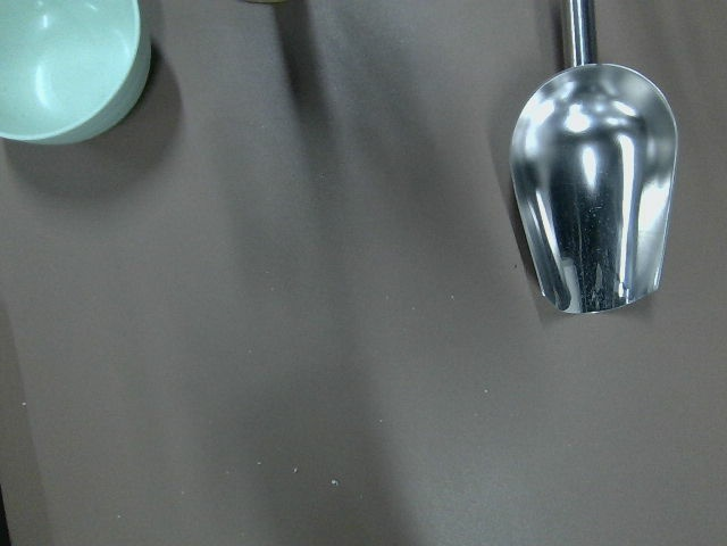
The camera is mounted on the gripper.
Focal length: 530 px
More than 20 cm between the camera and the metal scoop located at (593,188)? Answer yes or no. Yes.
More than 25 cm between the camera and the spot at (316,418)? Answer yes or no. Yes.
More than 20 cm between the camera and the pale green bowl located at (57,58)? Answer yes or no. Yes.
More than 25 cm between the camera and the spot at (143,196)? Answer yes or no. Yes.
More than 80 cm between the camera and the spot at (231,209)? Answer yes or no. No.
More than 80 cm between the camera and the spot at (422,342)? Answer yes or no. No.
